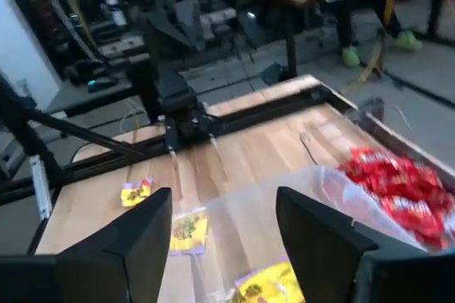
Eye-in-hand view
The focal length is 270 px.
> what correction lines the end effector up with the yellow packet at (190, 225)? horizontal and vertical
Left 3.2 cm; down 24.2 cm.
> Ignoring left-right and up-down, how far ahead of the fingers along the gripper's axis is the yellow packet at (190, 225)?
About 31.5 cm.
